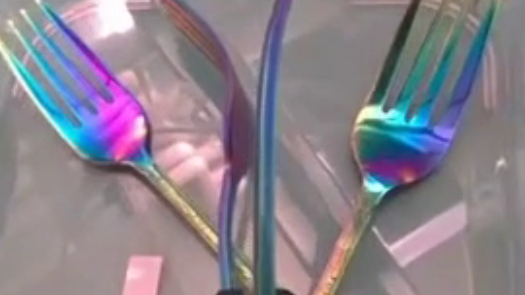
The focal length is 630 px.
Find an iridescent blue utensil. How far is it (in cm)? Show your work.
Location: (86, 103)
Edge pixels: (86, 159), (142, 108)
Size in pixels = √((142 − 86)² + (159 − 108)²) = 76 px
Physical size ≈ 2.1 cm
Distance = focal length × physical size ÷ size in pixels = 630 × 2.1 ÷ 76 = 17.4 cm
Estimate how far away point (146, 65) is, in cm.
19.1
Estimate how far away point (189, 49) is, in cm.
19.0
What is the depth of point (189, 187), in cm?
17.0
